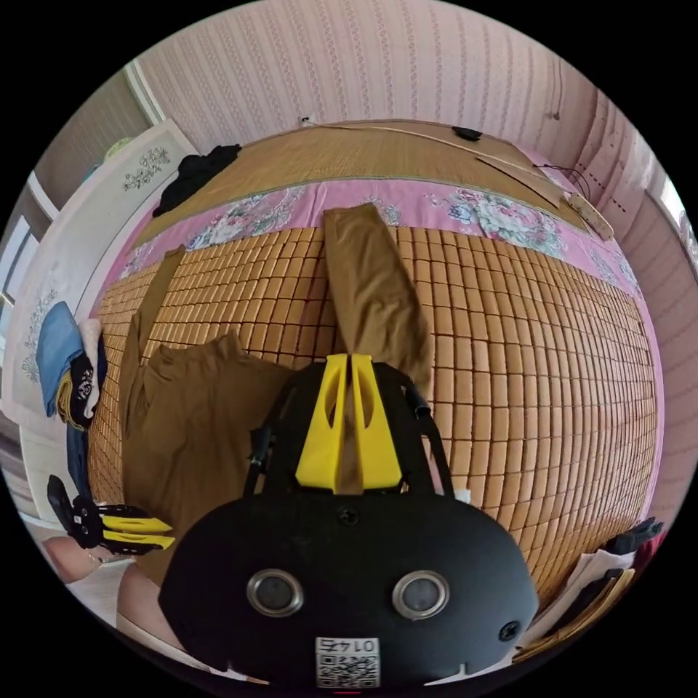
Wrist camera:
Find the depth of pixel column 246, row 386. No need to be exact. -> 24 cm
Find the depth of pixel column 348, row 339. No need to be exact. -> 24 cm
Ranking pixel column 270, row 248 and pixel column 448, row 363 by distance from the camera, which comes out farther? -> Pixel column 270, row 248
